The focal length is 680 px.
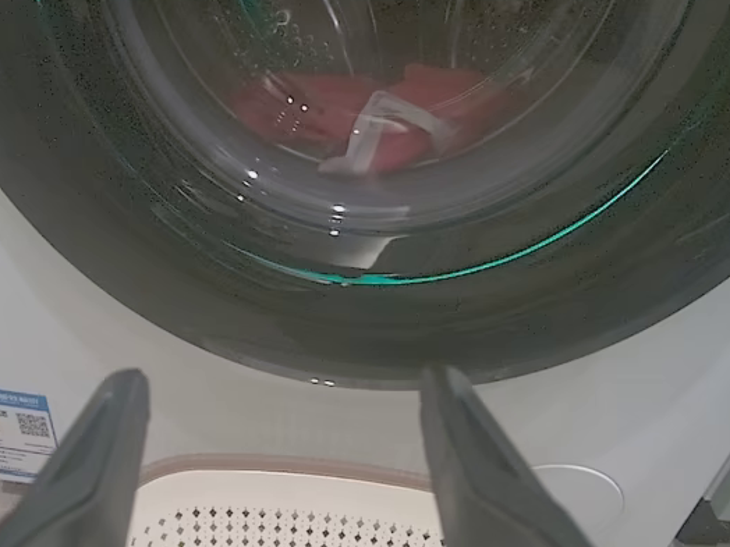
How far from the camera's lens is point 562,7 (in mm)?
430

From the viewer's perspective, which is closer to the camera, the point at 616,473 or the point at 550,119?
the point at 550,119

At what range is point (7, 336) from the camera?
52.0 centimetres

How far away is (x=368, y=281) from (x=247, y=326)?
0.087 m

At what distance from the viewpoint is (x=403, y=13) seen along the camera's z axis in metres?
0.459

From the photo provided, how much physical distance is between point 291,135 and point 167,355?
192 millimetres

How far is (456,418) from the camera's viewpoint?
0.090 m

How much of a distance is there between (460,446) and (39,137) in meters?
0.384

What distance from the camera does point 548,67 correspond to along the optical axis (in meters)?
0.451

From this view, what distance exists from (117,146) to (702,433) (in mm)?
473

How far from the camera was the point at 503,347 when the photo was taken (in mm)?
441

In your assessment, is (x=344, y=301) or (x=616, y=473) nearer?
(x=344, y=301)

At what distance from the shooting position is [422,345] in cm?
44.8

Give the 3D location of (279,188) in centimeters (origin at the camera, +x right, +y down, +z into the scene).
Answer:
(-5.8, -5.7, 47.0)

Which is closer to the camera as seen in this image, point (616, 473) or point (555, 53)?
point (555, 53)

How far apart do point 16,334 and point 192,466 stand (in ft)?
0.581

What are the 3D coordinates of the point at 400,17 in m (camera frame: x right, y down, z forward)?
(0.022, -0.163, 0.461)

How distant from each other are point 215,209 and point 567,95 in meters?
0.230

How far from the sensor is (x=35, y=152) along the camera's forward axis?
39.8 cm

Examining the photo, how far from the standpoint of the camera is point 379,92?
20.00 inches

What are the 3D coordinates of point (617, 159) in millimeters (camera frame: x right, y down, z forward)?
(141, -63, 403)
